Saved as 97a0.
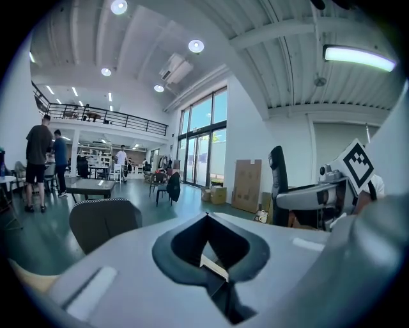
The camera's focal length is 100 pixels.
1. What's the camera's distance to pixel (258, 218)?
About 1.80m
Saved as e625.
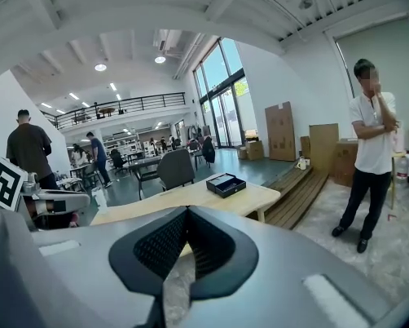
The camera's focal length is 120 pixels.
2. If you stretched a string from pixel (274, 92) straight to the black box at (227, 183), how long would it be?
About 2.73m
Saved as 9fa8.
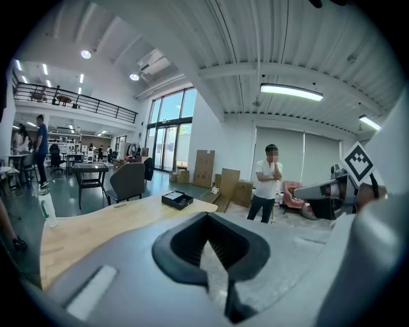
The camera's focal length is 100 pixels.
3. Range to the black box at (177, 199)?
About 0.99m
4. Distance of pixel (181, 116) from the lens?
About 4.18m
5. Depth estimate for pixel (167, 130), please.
About 4.52m
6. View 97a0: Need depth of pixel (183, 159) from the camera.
About 4.86m
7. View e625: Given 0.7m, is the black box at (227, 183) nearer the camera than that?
Nope
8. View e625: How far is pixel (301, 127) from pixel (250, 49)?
About 2.33m
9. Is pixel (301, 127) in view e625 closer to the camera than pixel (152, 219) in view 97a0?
Nope
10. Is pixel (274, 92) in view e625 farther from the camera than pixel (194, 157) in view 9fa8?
Nope
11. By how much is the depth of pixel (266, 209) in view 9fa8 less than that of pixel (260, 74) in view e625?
1.16m
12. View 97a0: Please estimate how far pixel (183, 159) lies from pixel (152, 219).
About 3.62m
